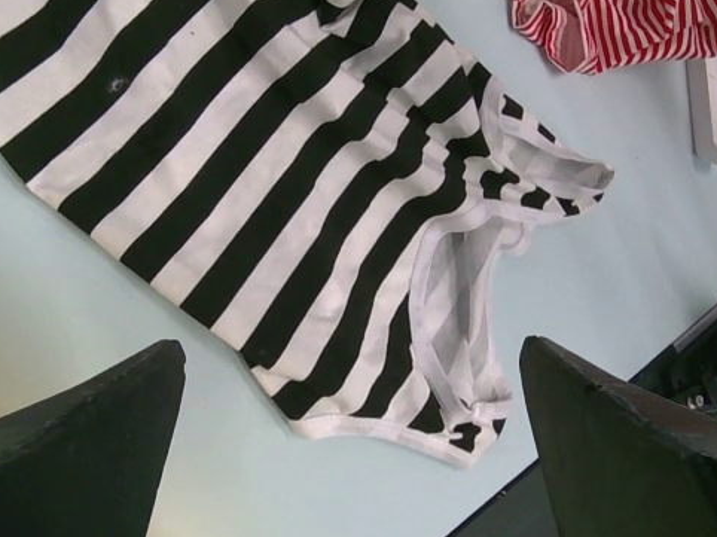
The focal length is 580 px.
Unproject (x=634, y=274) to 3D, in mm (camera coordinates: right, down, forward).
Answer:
(242, 5, 508)

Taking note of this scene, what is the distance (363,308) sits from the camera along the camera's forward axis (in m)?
0.357

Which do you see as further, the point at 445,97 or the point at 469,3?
the point at 469,3

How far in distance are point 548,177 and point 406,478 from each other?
0.263m

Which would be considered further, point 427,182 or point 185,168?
point 427,182

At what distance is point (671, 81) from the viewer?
0.586 metres

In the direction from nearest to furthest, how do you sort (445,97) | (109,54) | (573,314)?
(109,54) → (445,97) → (573,314)

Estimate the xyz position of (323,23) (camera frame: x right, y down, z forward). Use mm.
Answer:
(-22, -154, 368)

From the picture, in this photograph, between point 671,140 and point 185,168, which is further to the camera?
point 671,140

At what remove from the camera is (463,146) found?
0.411m

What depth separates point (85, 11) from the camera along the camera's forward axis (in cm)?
30.2

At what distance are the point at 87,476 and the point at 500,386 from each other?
0.353 meters

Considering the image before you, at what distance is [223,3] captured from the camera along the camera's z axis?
326 millimetres

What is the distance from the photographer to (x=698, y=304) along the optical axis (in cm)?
54.8

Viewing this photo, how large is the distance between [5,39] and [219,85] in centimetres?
10.7

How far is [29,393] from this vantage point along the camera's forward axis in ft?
0.901

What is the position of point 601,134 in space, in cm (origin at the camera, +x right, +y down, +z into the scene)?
(21.6, -11.9, 51.7)

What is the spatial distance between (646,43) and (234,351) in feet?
1.418

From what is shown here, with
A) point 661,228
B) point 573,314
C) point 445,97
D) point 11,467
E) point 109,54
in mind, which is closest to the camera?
point 11,467

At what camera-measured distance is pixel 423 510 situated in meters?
0.368

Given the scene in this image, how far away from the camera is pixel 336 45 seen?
0.375m

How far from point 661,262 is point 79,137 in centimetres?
48.4

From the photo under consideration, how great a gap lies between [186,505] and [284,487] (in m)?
0.055
